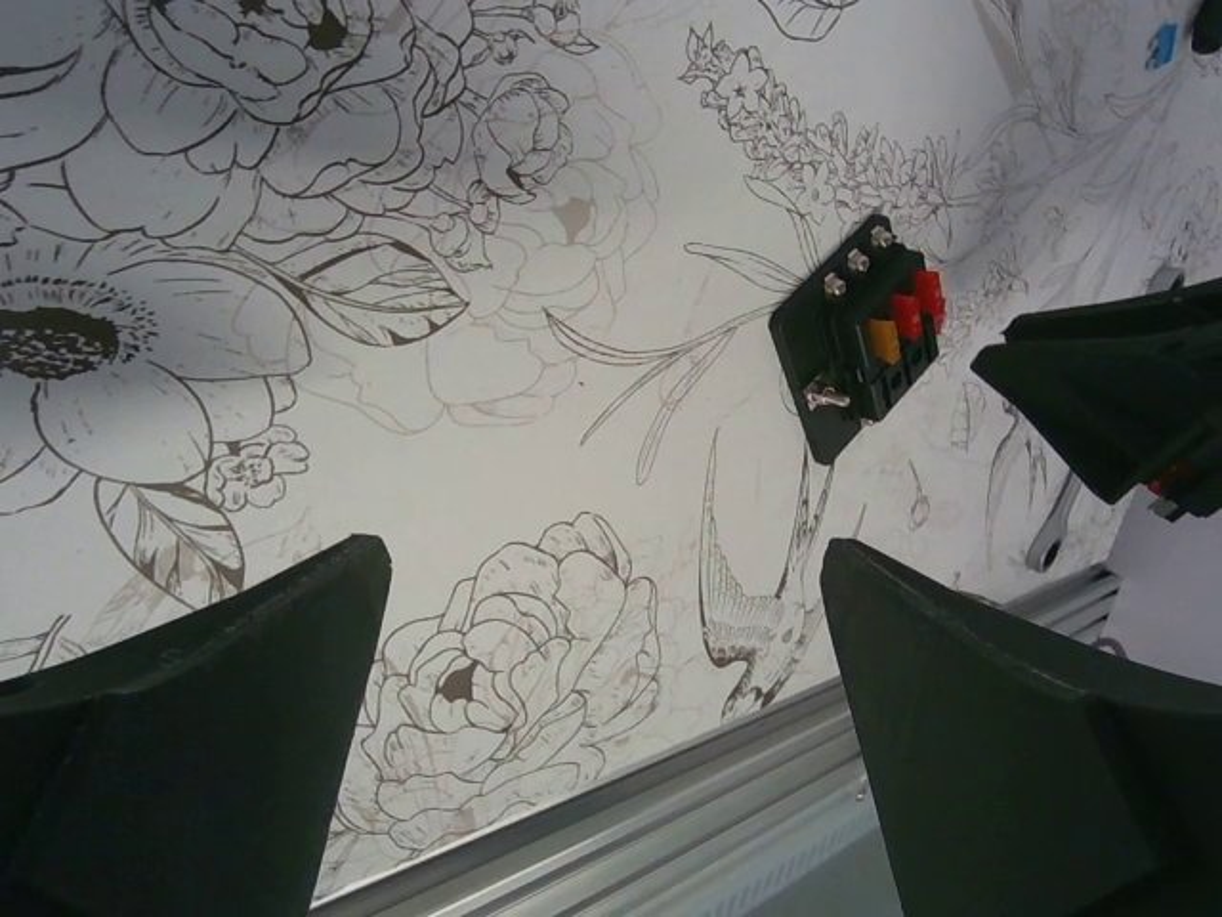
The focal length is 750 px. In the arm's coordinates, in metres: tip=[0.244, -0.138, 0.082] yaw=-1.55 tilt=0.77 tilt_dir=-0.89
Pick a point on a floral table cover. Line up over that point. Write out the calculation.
Floral table cover: pixel (417, 272)
Spot straight below the gripper: (414, 429)
Gap right in the picture ≈ 0.006 m
Gap up in the picture ≈ 0.043 m
Picture right, in the arm's axes = (cos(yaw), sin(yaw)) = (cos(-1.55), sin(-1.55)) = (0.021, -1.000)
Picture up, in the arm's axes = (-sin(yaw), cos(yaw)) = (1.000, 0.021)
Move = gap right × picture right + gap up × picture up = 0.006 × (0.021, -1.000) + 0.043 × (1.000, 0.021) = (0.043, -0.005) m
Target = tip + move = (0.244, -0.138) + (0.043, -0.005) = (0.287, -0.143) m
Distance to move = √(0.043² + (-0.005)²) = 0.043 m
Already lined up (within 0.02 m)? 0.043 ≥ 0.02, so no
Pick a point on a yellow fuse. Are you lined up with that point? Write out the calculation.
Yellow fuse: pixel (884, 335)
Spot straight below the gripper: (414, 429)
Gap right in the picture ≈ 0.180 m
Gap up in the picture ≈ 0.002 m
Picture right, in the arm's axes = (cos(yaw), sin(yaw)) = (cos(-1.55), sin(-1.55)) = (0.021, -1.000)
Picture up, in the arm's axes = (-sin(yaw), cos(yaw)) = (1.000, 0.021)
Move = gap right × picture right + gap up × picture up = 0.180 × (0.021, -1.000) + 0.002 × (1.000, 0.021) = (0.006, -0.180) m
Target = tip + move = (0.244, -0.138) + (0.006, -0.180) = (0.250, -0.318) m
Distance to move = √(0.006² + (-0.180)²) = 0.180 m
Lined up (within 0.02 m)? 0.180 ≥ 0.02, so no
